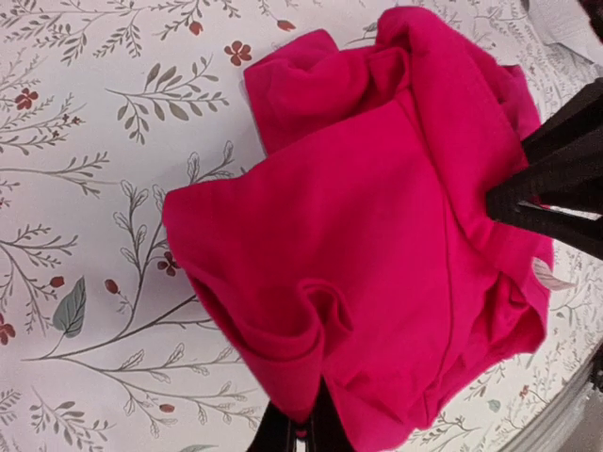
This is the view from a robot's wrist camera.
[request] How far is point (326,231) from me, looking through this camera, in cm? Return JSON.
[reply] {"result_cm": 13.5}
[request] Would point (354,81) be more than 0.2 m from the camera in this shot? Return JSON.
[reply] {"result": false}
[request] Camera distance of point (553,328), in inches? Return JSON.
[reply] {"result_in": 10.6}
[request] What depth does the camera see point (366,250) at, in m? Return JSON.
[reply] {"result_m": 0.132}
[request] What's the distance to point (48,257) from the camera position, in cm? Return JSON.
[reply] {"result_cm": 12.8}
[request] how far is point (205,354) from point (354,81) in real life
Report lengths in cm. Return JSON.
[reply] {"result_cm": 15.8}
